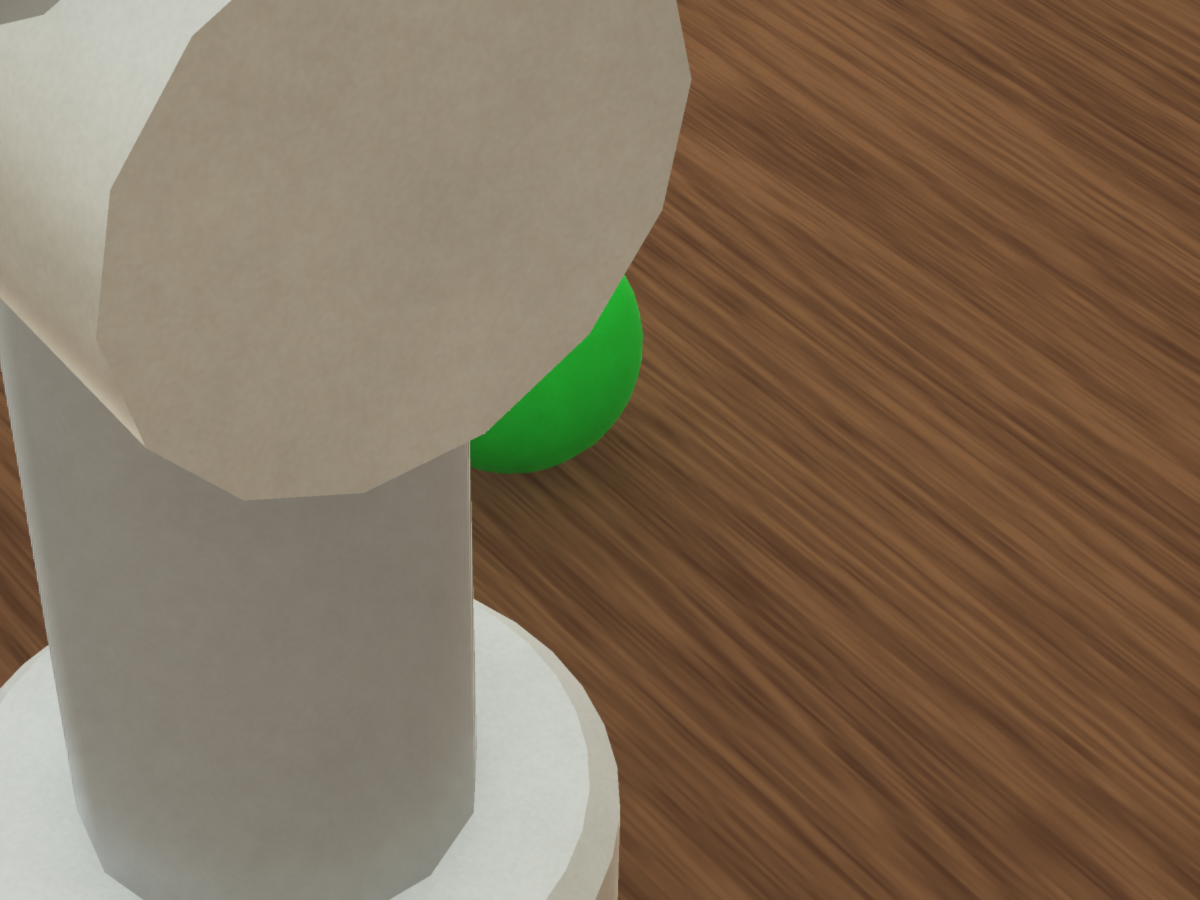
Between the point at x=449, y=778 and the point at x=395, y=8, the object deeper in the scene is the point at x=449, y=778.
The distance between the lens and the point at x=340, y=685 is 30 cm.
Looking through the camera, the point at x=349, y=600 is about 30 cm away.
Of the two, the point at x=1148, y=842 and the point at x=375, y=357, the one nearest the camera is the point at x=375, y=357.
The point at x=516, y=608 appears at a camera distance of 42 cm.
